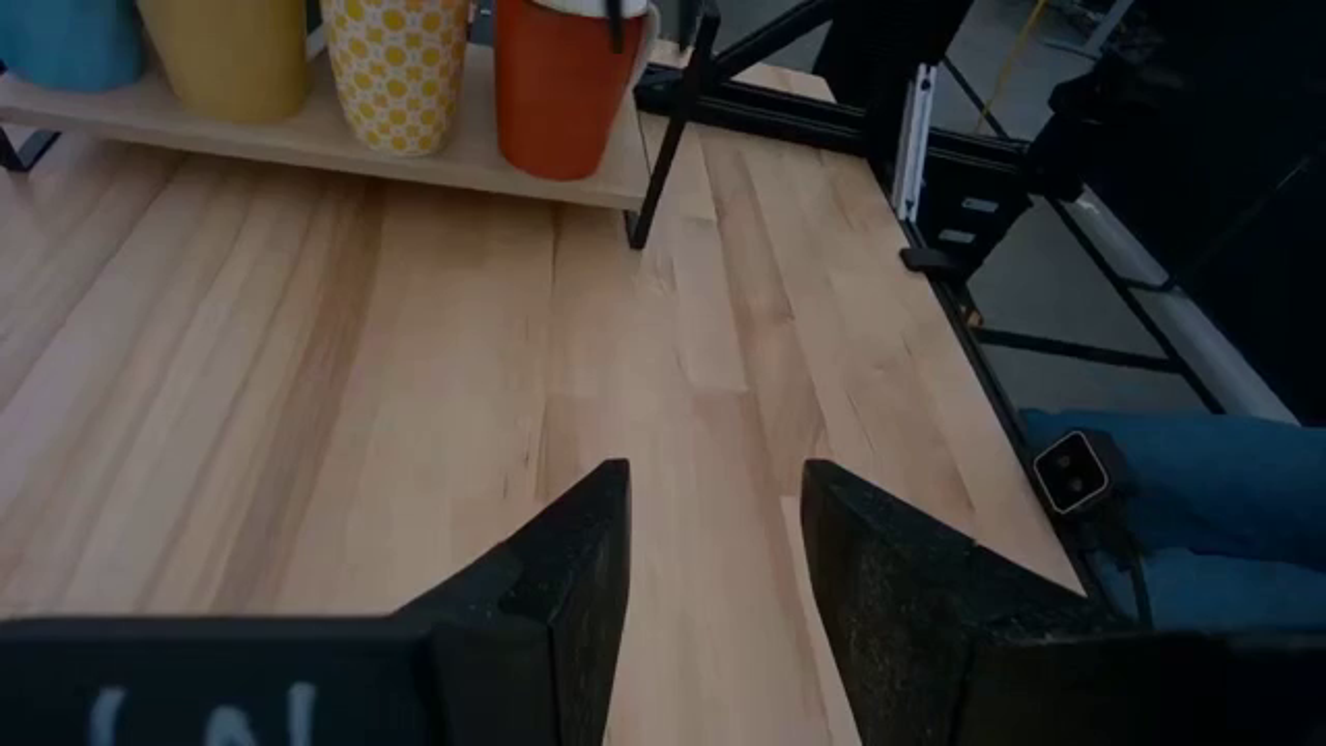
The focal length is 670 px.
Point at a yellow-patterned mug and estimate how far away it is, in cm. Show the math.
Position in the image: (394, 38)
Edges: (336, 77), (460, 77)
Apparent size = 460 - 336 = 124 px
True size ≈ 7.4 cm
Depth = focal length · true size / apparent size = 670 · 7.4 / 124 = 40.0 cm
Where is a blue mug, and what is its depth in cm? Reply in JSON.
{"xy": [71, 40], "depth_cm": 38.9}
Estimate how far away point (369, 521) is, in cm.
32.6
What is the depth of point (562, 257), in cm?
49.1
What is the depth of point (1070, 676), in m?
0.05
